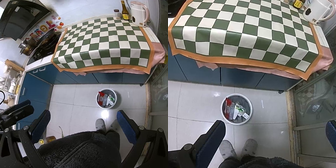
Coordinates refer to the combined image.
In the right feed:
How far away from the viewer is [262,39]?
508 millimetres

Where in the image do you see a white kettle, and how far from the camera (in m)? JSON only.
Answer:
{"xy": [319, 10], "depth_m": 0.561}

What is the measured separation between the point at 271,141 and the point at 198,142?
1.156m

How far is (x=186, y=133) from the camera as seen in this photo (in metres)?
0.915

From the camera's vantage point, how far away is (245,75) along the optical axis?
0.876 meters

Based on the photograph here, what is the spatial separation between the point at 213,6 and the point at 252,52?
33.6 cm

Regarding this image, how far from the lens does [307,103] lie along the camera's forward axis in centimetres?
102.8

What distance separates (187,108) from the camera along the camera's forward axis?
39.41 inches

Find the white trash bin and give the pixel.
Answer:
(227, 119)

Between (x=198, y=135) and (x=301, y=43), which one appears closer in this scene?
(x=301, y=43)

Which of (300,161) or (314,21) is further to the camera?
(300,161)

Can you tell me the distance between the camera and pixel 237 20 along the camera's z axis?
1.663 ft

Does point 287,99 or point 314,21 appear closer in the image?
point 314,21

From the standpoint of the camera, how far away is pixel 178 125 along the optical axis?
919mm

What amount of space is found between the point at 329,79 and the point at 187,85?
1.255 metres

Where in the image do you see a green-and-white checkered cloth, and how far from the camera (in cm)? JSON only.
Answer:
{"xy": [243, 25], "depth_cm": 50.6}

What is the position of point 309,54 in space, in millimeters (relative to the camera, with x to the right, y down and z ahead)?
(295, -159, 567)

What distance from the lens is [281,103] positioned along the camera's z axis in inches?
49.74

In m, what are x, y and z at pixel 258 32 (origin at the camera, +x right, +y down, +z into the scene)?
(0.024, -0.229, 0.510)

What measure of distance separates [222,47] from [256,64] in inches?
8.46
